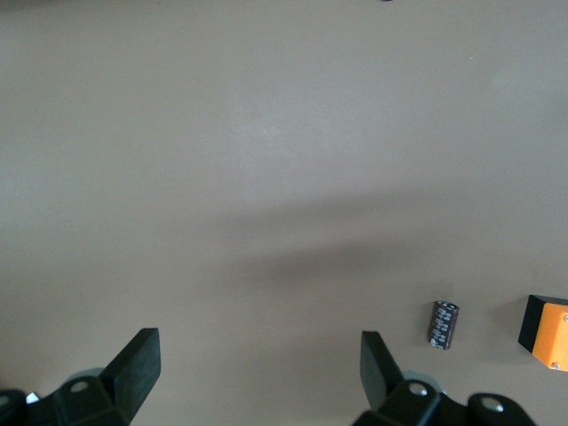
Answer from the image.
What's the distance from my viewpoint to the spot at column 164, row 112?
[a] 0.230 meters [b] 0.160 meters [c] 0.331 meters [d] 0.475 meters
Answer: d
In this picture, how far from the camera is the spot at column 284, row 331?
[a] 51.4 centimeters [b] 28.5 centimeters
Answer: a
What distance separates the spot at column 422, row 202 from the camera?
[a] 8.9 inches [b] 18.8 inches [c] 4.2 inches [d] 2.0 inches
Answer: b
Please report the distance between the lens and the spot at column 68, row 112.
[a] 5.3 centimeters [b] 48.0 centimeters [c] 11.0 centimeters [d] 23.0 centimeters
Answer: b
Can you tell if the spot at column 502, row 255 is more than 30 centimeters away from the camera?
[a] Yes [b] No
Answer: a
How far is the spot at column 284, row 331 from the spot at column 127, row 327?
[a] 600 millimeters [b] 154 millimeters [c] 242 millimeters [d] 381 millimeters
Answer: c
